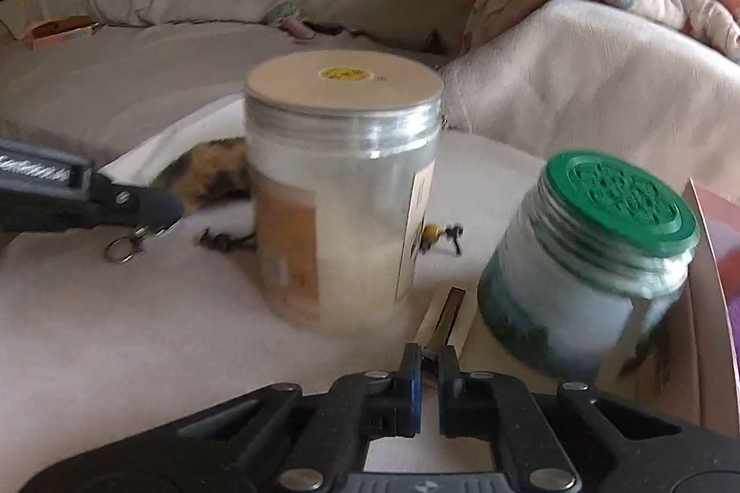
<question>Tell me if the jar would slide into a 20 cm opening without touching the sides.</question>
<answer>yep</answer>
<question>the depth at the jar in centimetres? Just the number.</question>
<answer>13.1</answer>
